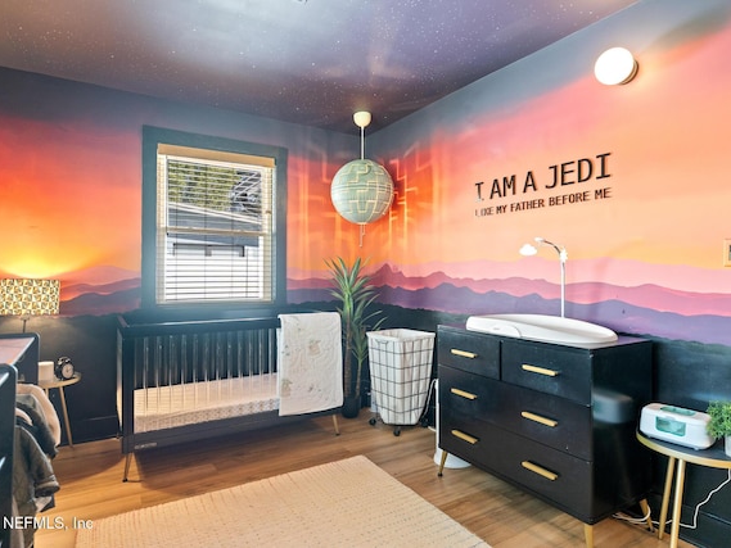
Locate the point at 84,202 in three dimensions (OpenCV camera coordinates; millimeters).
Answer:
(-1880, -481, 2863)

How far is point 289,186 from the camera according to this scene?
11.8 feet

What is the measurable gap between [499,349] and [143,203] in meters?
2.58

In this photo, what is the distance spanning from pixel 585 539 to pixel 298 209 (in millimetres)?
2889

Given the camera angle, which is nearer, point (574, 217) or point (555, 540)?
point (555, 540)

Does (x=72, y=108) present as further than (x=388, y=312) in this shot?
No

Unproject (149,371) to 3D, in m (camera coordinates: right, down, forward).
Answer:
(-1.56, 0.70, 3.10)

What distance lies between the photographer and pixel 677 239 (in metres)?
1.90

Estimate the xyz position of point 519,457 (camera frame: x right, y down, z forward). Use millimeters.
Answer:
(717, 855, 2009)

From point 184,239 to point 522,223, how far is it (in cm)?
239

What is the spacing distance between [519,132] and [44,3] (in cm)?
252

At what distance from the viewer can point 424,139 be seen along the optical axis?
10.8 ft

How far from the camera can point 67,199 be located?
2813mm

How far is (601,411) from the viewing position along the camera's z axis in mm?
1756

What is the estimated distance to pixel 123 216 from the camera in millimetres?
2987

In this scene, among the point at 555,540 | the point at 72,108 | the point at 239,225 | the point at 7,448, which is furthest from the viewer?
the point at 239,225

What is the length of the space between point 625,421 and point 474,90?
214 cm

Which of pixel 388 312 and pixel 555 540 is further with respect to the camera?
pixel 388 312

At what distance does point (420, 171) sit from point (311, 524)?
249 cm

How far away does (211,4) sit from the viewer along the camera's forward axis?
6.47ft

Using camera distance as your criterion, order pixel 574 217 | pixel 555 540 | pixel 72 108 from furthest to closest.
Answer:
pixel 72 108 → pixel 574 217 → pixel 555 540

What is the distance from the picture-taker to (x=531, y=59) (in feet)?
8.20

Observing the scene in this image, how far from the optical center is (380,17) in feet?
6.83
